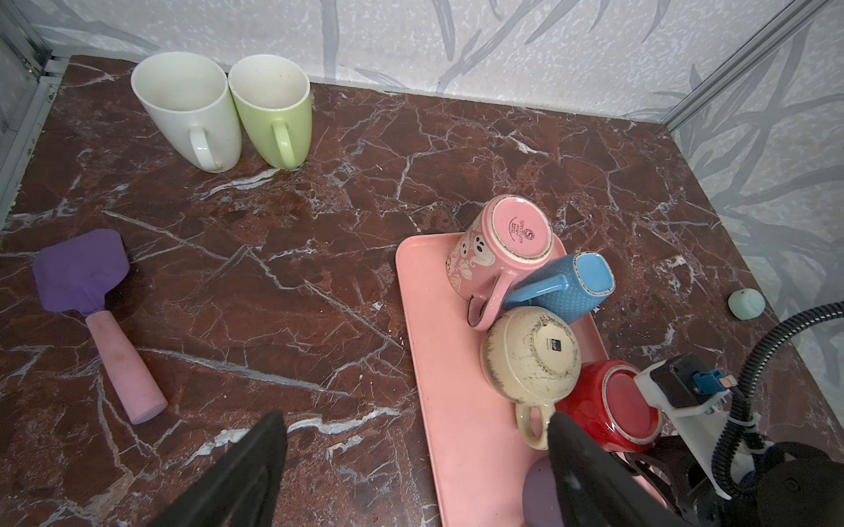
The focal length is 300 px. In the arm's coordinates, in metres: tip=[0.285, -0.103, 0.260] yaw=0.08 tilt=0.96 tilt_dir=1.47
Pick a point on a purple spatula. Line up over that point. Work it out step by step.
Purple spatula: pixel (77, 269)
Going straight down, the gripper lands at: (358, 427)
Gap right in the picture ≈ -0.281 m
Gap up in the picture ≈ 0.131 m
Picture right, in the arm's axes = (cos(yaw), sin(yaw)) = (cos(0.08), sin(0.08)) = (0.997, 0.080)
Picture up, in the arm's axes = (-sin(yaw), cos(yaw)) = (-0.080, 0.997)
Move = gap right · picture right + gap up · picture up = -0.281 · (0.997, 0.080) + 0.131 · (-0.080, 0.997) = (-0.291, 0.108) m
Target = tip + move = (0.285, -0.103) + (-0.291, 0.108) = (-0.006, 0.005) m
Distance to move = √((-0.291)² + 0.108²) = 0.310 m
Lined up already (within 0.02 m)? 0.310 ≥ 0.02, so no
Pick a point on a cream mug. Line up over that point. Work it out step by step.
Cream mug: pixel (529, 346)
Going straight down, the gripper lands at: (358, 427)
Gap right in the picture ≈ 0.156 m
Gap up in the picture ≈ 0.065 m
Picture right, in the arm's axes = (cos(yaw), sin(yaw)) = (cos(0.08), sin(0.08)) = (0.997, 0.080)
Picture up, in the arm's axes = (-sin(yaw), cos(yaw)) = (-0.080, 0.997)
Move = gap right · picture right + gap up · picture up = 0.156 · (0.997, 0.080) + 0.065 · (-0.080, 0.997) = (0.150, 0.077) m
Target = tip + move = (0.285, -0.103) + (0.150, 0.077) = (0.435, -0.026) m
Distance to move = √(0.150² + 0.077²) = 0.169 m
Lined up already (within 0.02 m)? 0.169 ≥ 0.02, so no
